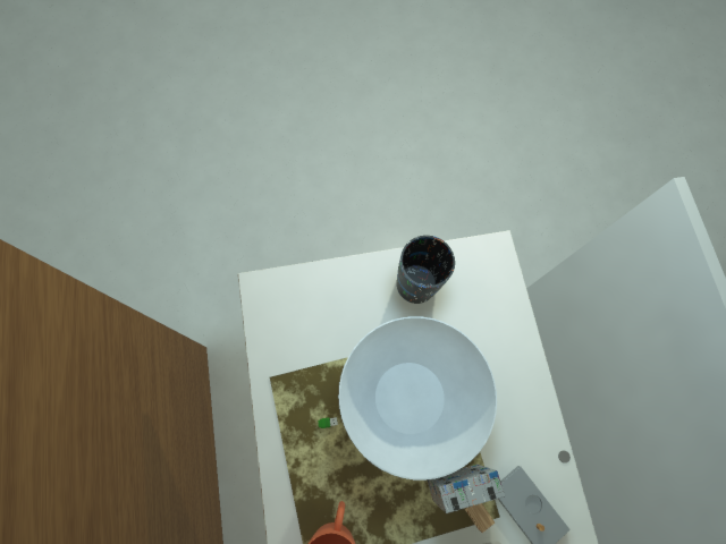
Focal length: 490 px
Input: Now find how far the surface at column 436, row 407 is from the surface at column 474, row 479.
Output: 6 inches
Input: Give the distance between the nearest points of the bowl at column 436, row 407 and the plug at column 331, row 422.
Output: 2 inches
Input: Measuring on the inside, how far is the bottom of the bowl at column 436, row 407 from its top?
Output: 4 inches
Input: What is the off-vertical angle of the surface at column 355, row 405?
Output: 30°
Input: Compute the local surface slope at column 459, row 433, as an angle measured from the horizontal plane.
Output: 59°
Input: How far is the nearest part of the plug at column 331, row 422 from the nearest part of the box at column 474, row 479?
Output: 7 inches
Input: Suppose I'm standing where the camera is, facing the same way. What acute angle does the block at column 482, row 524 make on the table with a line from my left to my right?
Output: 56°
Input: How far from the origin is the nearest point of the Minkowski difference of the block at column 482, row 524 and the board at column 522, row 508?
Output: 1 inch
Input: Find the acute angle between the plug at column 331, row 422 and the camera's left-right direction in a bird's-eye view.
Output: 8°
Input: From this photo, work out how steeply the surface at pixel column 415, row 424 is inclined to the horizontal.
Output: 0°
